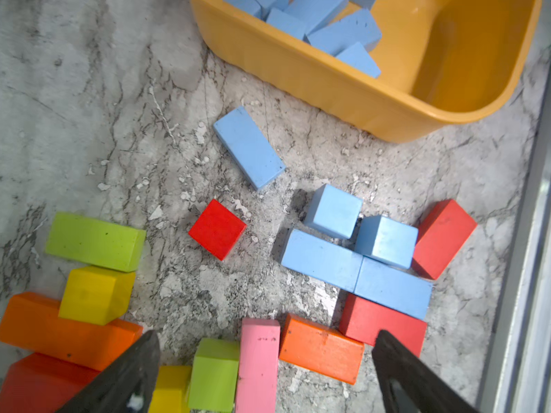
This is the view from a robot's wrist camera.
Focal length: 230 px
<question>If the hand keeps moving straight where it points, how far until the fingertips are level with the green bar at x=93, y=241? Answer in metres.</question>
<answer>0.070m</answer>
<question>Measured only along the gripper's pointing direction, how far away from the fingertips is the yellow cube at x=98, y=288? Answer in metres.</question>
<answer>0.046m</answer>
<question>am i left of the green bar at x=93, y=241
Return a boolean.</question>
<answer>false</answer>
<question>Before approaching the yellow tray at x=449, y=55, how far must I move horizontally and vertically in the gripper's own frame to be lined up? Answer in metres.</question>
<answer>0.161m to the right, 0.110m up</answer>
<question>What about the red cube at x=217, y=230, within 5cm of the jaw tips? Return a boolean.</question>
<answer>false</answer>
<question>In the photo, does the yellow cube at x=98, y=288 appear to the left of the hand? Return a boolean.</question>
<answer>true</answer>
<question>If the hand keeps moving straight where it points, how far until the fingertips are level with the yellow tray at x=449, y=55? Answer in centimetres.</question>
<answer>17.2cm</answer>
